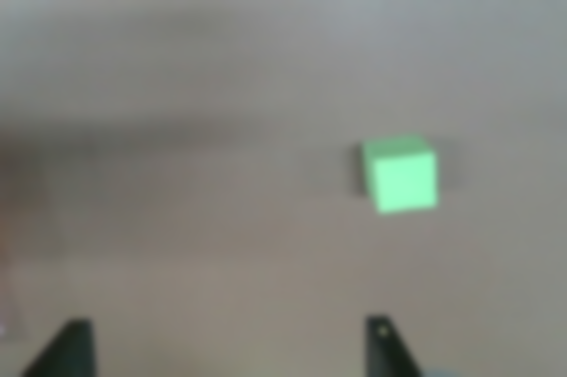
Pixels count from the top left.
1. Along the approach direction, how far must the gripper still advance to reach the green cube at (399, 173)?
Approximately 11.7 inches
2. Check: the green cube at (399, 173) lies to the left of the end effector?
No
